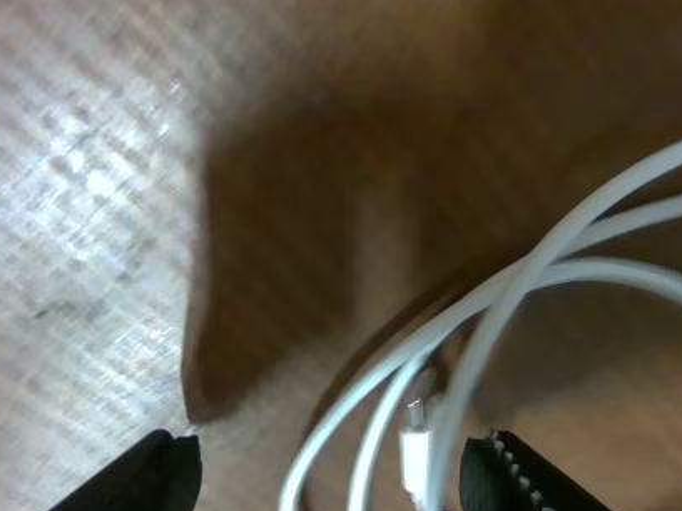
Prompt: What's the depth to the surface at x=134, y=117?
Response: 3.1 in

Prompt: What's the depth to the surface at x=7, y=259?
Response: 3.4 in

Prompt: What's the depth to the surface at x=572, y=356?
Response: 3.9 in

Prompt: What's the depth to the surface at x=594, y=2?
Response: 2.9 in

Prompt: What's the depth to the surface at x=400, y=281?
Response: 3.6 in

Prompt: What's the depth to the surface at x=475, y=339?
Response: 3.8 in

